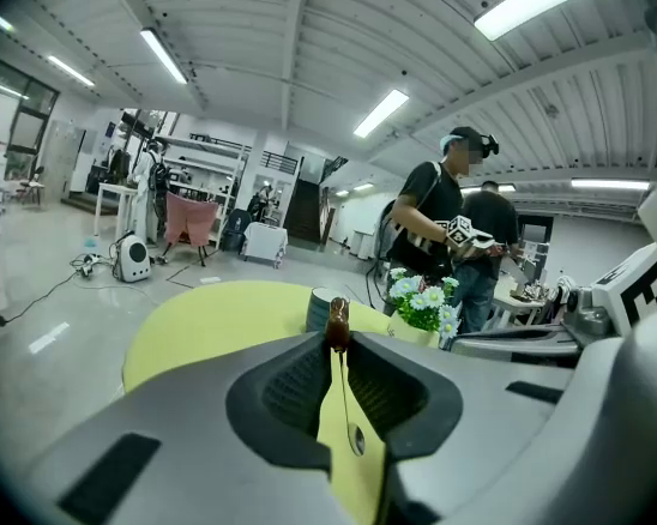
What is the range offset of the surface at [240, 108] behind the cup at [320, 306]? Answer in feet.
8.9
I'm wondering how far the cup at [320, 306] is from the surface at [240, 264]. Answer in feet.
9.8
farther from camera: the surface at [458, 106] or the surface at [240, 264]?
surface at [240, 264]
Hey, which is nearer the camera, the surface at [392, 189] or the surface at [212, 218]?
surface at [212, 218]
How far off is the surface at [329, 84] from whoever took this picture? Answer in feet.
6.6
How far away from the viewer does the surface at [320, 113] sit? Answer in feet.
9.4
